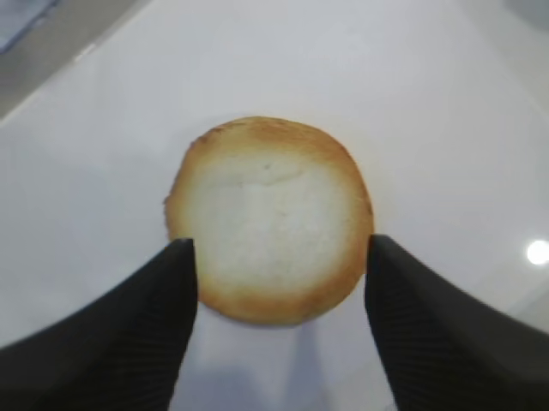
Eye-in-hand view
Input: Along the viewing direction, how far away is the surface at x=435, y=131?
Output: 199 mm
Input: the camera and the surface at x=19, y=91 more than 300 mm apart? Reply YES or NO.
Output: NO
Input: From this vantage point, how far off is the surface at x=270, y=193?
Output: 186 mm
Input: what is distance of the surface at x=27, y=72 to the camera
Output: 199 mm
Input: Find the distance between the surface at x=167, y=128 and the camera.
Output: 206 mm
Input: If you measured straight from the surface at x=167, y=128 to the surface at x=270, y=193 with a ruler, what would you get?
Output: 63 mm
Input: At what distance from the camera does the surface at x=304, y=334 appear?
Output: 206 mm
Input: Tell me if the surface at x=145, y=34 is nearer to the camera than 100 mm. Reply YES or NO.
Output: NO
